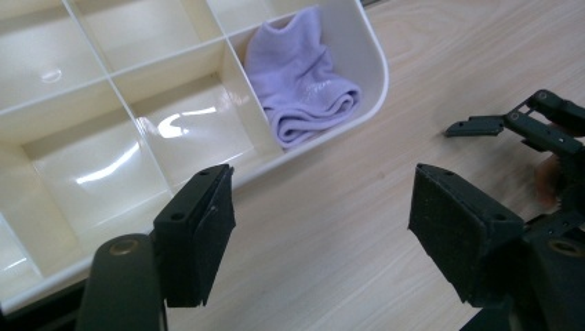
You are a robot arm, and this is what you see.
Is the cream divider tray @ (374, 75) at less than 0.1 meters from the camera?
Nope.
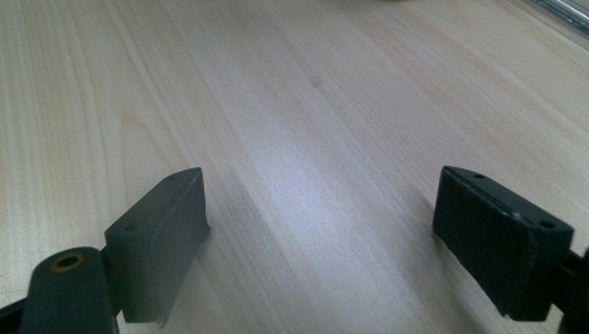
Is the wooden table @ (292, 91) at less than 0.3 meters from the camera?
Yep.
